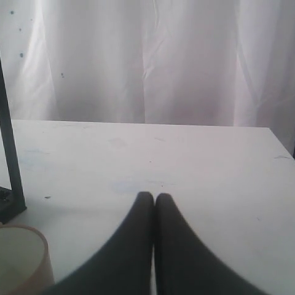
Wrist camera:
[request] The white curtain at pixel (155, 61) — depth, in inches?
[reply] 30.1
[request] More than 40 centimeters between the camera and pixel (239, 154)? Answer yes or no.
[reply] Yes.
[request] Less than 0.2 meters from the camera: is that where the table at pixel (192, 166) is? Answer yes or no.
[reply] No.
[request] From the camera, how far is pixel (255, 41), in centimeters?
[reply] 72.1
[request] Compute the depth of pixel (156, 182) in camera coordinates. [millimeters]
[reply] 514
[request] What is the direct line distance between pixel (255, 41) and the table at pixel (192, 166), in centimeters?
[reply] 37.6
